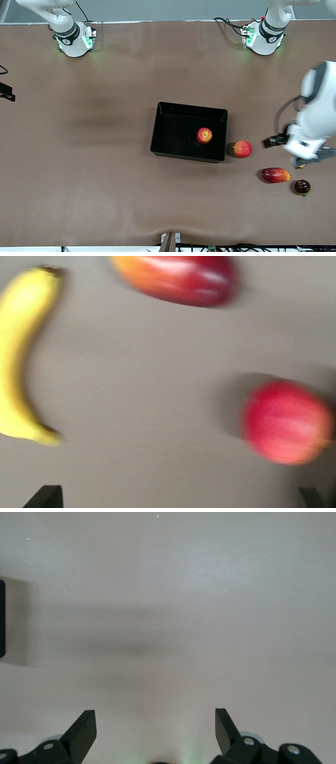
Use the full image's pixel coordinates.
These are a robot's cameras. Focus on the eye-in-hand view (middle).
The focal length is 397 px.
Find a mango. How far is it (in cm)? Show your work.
Location: (172, 264)
Endpoints: (108, 257), (238, 274)
Span in the image = √((238 − 108)² + (274 − 257)²) = 131 px
Actual span ≈ 11.8 cm
Distance from the camera = focal length × actual span ÷ span in the image = 397 × 11.8 ÷ 131 = 35.8 cm
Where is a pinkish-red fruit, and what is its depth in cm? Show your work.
Location: (288, 422)
Endpoints: (257, 452), (313, 395)
Span in the image = √((313 − 257)² + (452 − 395)²) = 80 px
Actual span ≈ 7.5 cm
Distance from the camera = focal length × actual span ÷ span in the image = 397 × 7.5 ÷ 80 = 37.2 cm
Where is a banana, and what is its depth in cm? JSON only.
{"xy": [8, 359], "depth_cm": 39.4}
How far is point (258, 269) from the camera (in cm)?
39.0
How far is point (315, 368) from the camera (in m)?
0.410
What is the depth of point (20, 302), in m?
0.377
